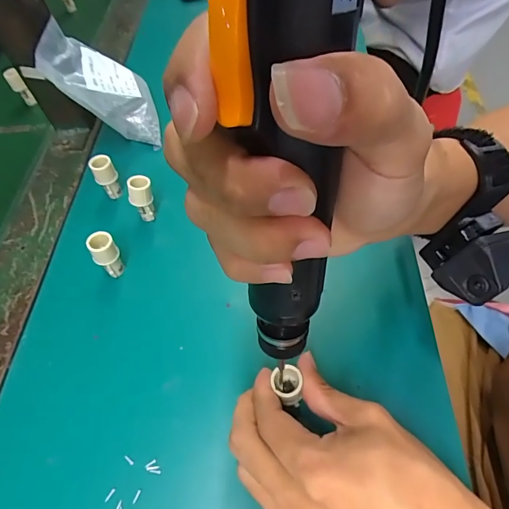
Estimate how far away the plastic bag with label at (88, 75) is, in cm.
40.0
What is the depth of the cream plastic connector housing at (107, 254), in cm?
31.6
